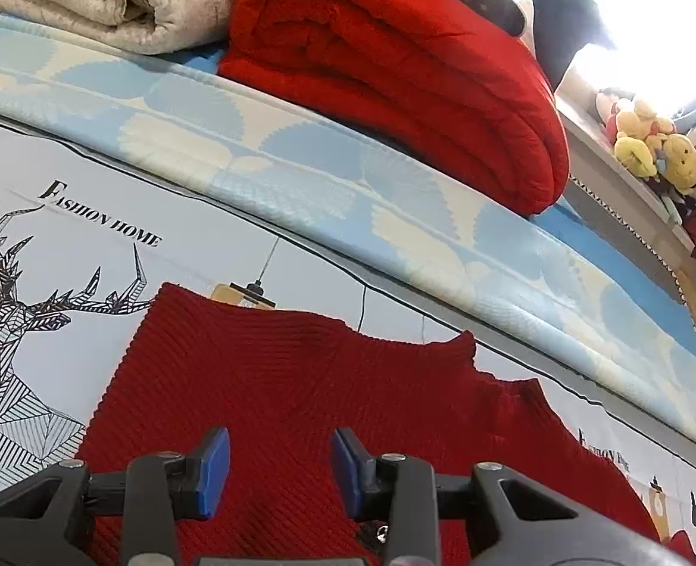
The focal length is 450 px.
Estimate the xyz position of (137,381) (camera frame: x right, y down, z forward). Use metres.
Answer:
(-0.122, 0.056, 0.232)

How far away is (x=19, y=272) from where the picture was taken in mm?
269

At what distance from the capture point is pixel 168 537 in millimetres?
60

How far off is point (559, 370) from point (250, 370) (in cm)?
40.5

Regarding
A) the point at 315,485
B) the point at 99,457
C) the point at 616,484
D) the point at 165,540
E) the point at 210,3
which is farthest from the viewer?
the point at 210,3

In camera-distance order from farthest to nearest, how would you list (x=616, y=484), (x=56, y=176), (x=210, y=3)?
1. (x=210, y=3)
2. (x=616, y=484)
3. (x=56, y=176)

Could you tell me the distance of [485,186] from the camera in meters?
0.673

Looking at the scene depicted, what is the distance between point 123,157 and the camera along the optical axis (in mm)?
392

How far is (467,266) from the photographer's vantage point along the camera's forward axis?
1.757 ft

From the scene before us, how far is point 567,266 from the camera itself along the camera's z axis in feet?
2.233

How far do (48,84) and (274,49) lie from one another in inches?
12.37

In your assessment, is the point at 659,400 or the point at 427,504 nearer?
the point at 427,504

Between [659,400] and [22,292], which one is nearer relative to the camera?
[22,292]

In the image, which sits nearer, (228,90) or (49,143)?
(49,143)

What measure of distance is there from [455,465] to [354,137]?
0.458 metres

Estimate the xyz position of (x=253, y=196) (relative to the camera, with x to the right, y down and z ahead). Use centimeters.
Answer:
(-9.2, -8.7, 42.8)

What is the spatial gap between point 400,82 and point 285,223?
0.302 metres

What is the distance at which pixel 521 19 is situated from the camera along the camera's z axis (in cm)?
59.2

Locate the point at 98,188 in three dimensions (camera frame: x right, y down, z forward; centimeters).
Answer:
(-22.7, -9.3, 35.8)

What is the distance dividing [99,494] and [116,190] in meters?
0.355

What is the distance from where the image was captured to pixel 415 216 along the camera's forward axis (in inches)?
21.79

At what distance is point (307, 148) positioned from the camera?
0.551m

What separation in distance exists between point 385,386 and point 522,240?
42.0 cm
